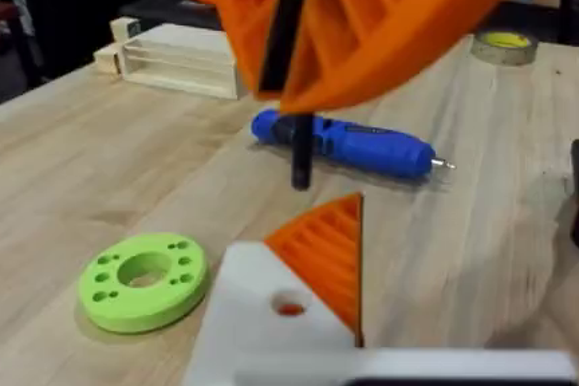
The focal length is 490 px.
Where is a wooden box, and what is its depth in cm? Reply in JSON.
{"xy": [181, 59], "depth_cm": 66.6}
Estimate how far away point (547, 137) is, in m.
0.594
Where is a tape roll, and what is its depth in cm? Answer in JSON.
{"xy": [504, 48], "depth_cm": 79.2}
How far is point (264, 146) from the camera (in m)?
0.554
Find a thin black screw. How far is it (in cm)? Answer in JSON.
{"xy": [302, 149], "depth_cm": 12.0}
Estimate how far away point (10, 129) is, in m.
0.569
